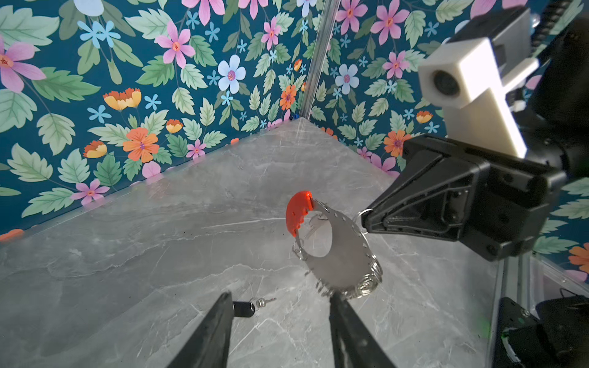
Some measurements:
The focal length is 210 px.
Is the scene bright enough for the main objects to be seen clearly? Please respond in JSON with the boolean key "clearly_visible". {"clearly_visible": true}
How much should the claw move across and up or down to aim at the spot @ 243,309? 6.3 centimetres left and 24.5 centimetres down
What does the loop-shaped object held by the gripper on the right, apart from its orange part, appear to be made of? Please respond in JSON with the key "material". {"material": "metal"}
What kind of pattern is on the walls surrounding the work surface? A colourful floral and leaf pattern
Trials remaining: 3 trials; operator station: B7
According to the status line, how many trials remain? 3 trials
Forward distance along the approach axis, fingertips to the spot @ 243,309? 16.5 centimetres
